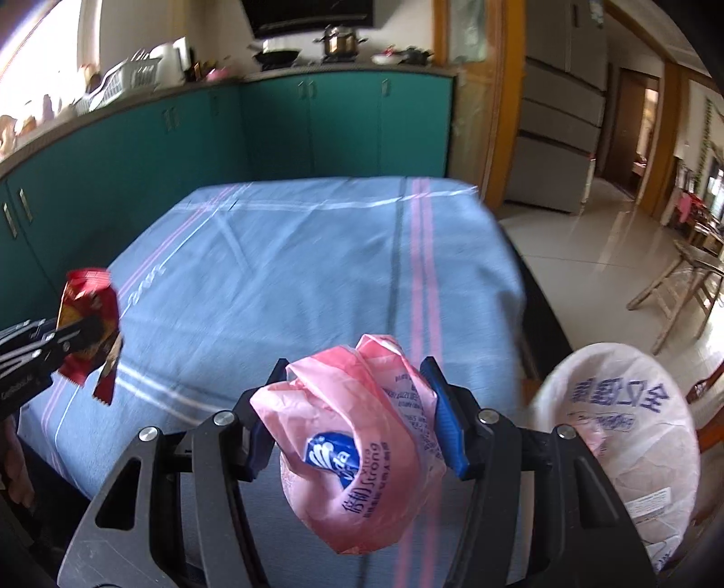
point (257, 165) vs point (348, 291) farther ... point (257, 165)
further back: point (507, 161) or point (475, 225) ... point (507, 161)
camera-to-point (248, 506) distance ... 118 mm
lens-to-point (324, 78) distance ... 1252 mm
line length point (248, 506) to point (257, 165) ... 1898 mm
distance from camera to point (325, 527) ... 65 mm
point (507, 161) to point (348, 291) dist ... 1325 mm
